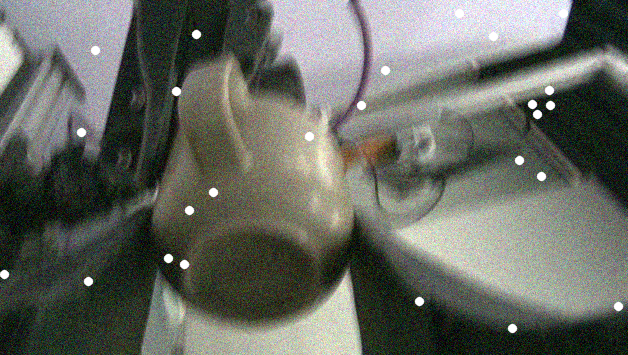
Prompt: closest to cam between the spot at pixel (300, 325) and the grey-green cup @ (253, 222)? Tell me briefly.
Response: The grey-green cup @ (253, 222), it seems.

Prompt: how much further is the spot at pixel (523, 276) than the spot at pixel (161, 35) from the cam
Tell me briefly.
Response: 8 feet, approximately.

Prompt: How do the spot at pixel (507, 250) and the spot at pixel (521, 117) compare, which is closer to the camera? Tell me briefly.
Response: The spot at pixel (507, 250) is closest.

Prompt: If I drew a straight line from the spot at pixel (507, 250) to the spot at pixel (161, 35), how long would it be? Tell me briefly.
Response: I get 9 feet.

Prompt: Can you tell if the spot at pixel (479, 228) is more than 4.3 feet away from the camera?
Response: Yes

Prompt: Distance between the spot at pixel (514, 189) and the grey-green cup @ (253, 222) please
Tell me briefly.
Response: 10 feet

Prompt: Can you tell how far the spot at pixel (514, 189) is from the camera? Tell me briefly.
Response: Close to 10 feet.

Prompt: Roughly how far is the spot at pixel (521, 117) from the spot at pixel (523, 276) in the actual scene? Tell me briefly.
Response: Close to 4 feet.

